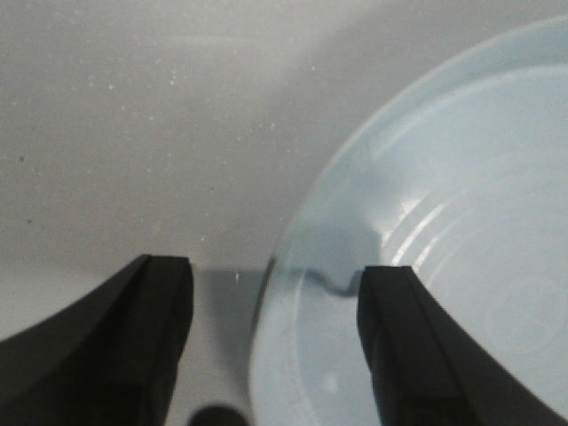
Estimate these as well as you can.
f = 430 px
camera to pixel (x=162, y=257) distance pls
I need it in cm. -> ~11.0 centimeters.
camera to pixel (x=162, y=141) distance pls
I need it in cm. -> ~12.1 centimeters.
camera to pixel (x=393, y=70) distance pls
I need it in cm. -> ~12.4 centimeters.
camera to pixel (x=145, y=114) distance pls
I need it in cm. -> ~11.9 centimeters.
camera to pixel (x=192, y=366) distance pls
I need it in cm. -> ~14.1 centimeters.
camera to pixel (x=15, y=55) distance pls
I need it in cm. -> ~11.2 centimeters.
